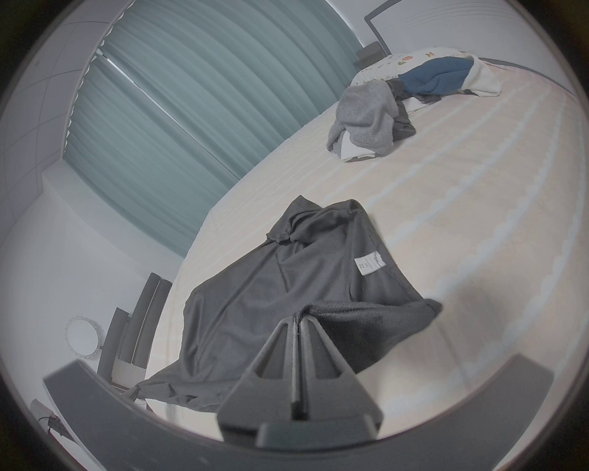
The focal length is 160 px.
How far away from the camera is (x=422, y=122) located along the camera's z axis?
0.239 metres

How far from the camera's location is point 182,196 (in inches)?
60.43

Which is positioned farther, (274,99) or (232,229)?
(274,99)

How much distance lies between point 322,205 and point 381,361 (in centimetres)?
25.5

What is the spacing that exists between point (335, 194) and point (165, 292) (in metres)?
2.466

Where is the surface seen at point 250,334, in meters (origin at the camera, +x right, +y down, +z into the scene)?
(-0.068, 0.153, 0.218)

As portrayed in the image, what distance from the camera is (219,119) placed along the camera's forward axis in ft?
3.635

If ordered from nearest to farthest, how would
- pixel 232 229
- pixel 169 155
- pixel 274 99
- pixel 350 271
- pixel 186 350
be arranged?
pixel 350 271 → pixel 186 350 → pixel 232 229 → pixel 274 99 → pixel 169 155

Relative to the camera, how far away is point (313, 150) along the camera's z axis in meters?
0.515

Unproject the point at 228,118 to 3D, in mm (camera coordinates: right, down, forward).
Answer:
(-564, -1012, 1111)

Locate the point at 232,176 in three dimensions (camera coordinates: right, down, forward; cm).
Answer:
(-62.0, -59.5, 147.4)

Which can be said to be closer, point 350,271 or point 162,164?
point 350,271

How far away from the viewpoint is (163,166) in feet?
4.172

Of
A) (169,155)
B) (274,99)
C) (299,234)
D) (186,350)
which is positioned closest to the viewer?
(299,234)

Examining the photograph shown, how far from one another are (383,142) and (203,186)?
1723 millimetres

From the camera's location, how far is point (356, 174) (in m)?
0.285

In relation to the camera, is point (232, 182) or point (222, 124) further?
point (232, 182)

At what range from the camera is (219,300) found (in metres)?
0.327

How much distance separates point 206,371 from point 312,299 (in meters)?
0.266

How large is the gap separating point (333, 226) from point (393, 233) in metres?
0.076

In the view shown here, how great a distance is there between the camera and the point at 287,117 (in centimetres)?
117.0

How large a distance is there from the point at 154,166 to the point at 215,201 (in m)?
0.802

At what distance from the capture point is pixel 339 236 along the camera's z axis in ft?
0.677
